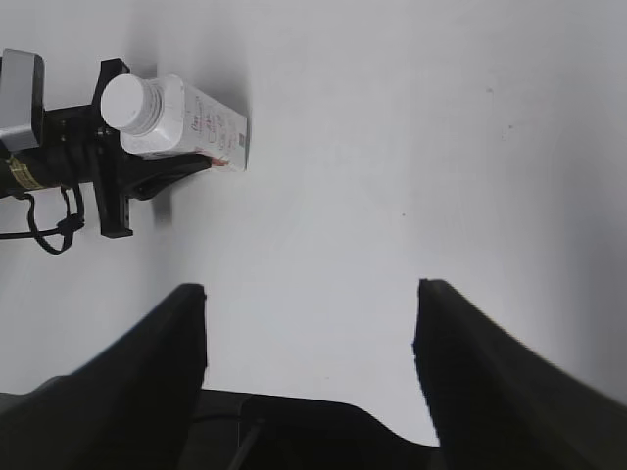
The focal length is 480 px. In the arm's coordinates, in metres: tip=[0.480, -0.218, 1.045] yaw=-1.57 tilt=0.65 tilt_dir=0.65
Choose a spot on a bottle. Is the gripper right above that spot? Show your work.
Bottle: pixel (186, 121)
Going straight down, the gripper lands at: (450, 273)
Offset right in the image ≈ -0.173 m
Offset up in the image ≈ 0.112 m
Image right, in the arm's axes = (cos(yaw), sin(yaw)) = (cos(-1.57), sin(-1.57)) = (0.001, -1.000)
Image up, in the arm's axes = (-sin(yaw), cos(yaw)) = (1.000, 0.001)
Move = offset right · image right + offset up · image up = -0.173 · (0.001, -1.000) + 0.112 · (1.000, 0.001) = (0.112, 0.173) m
New position = tip + move = (0.480, -0.218) + (0.112, 0.173) = (0.592, -0.045) m
Length of the move = √(0.112² + 0.173²) = 0.206 m
Lined up (within 0.02 m)? 0.206 ≥ 0.02, so no
